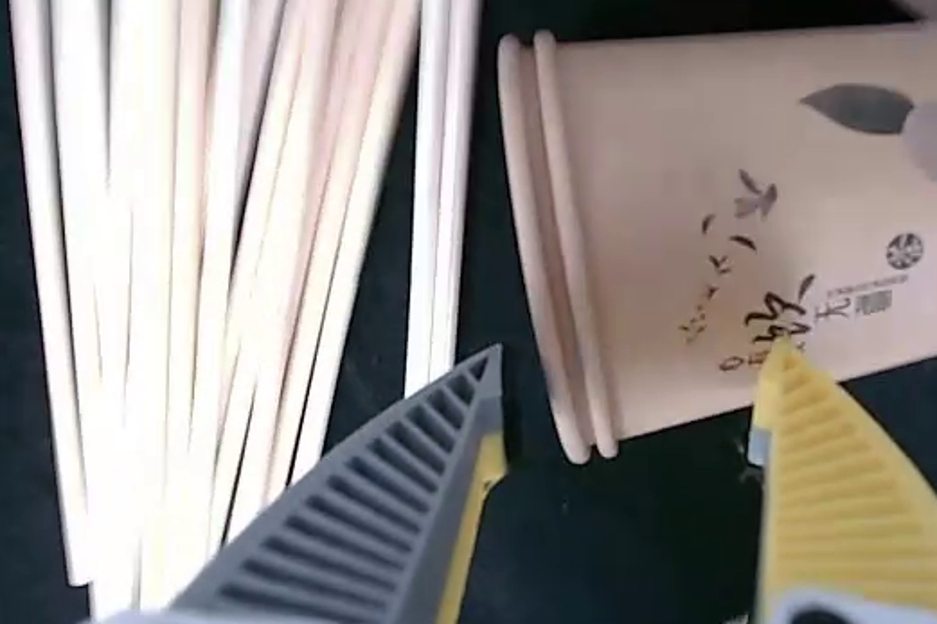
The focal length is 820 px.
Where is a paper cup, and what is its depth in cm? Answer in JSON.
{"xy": [885, 196], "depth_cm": 13.1}
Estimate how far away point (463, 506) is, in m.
0.104
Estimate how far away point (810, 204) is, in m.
0.128
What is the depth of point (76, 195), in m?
0.197
